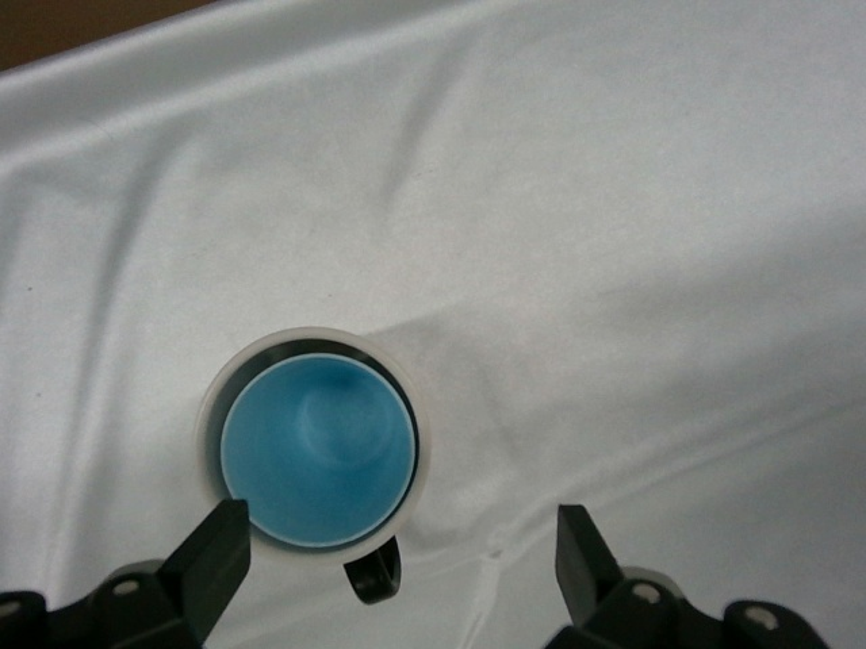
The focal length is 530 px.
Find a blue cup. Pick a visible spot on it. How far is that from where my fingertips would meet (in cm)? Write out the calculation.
Where the fingertips would meet: pixel (404, 528), depth: about 16.4 cm
Blue cup: pixel (315, 450), depth: about 23.8 cm
Forward = object depth - fingertip depth = 23.8 - 16.4 = 7.4 cm
Right of the fingertips: about -4.5 cm
Down from the fingertips: about -0.7 cm
Total distance = sqrt(forward^2 + right^2 + down^2) = sqrt(7.4^2 + (-4.5)^2 + (-0.7)^2) = 8.7 cm
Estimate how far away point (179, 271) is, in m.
0.292
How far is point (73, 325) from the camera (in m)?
0.290
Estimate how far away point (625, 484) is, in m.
0.292
